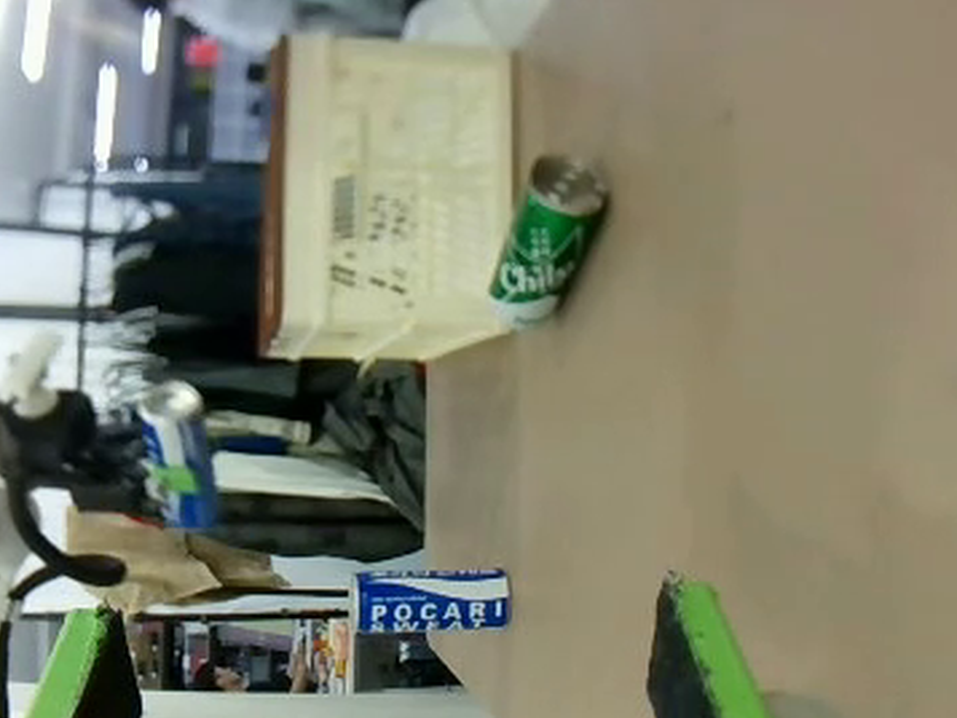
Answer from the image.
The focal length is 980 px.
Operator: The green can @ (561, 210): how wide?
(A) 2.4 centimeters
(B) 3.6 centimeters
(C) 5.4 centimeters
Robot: (C)
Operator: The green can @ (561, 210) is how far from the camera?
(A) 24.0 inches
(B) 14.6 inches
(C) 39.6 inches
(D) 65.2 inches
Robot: (A)
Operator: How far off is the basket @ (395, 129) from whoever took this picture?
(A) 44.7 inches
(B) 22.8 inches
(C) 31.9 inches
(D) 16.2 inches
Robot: (C)
